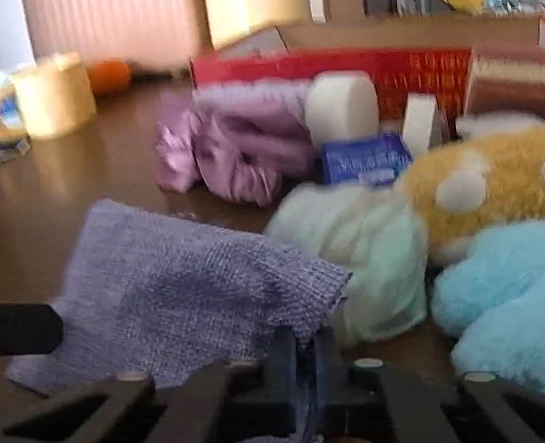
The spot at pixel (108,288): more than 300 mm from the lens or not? no
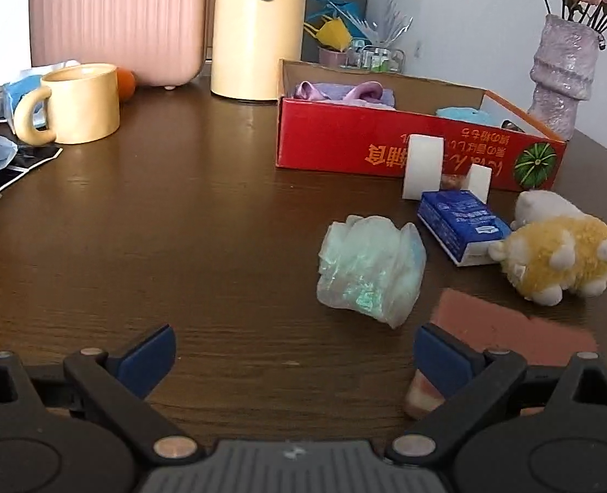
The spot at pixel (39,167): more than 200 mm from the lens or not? yes
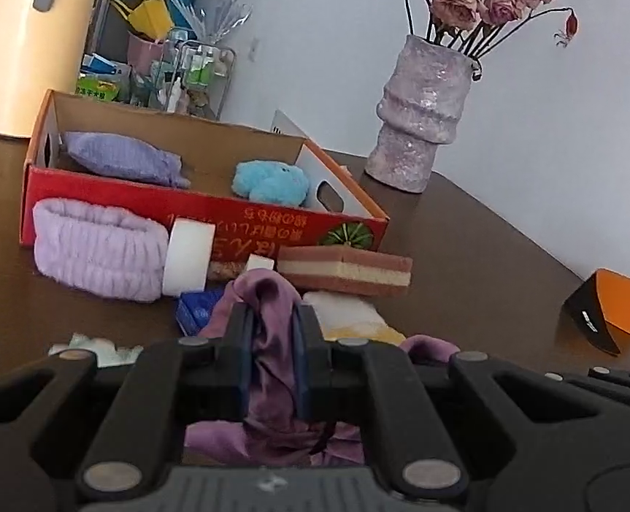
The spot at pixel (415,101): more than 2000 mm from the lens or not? no
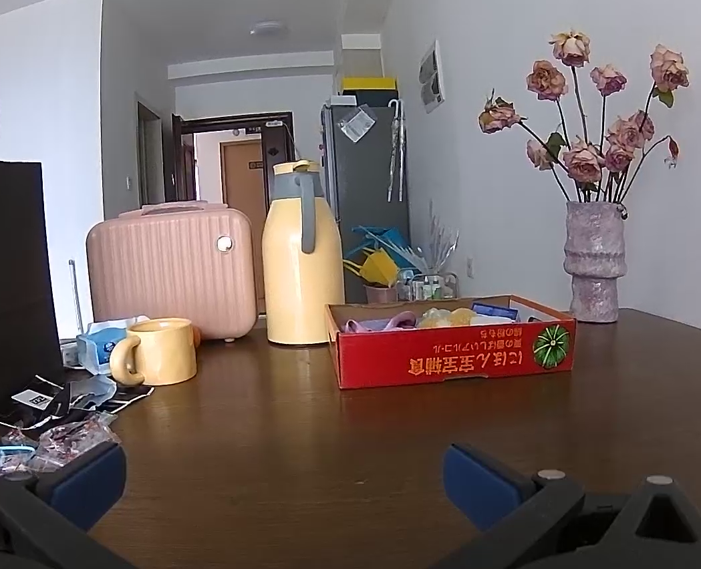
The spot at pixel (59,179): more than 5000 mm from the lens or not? no
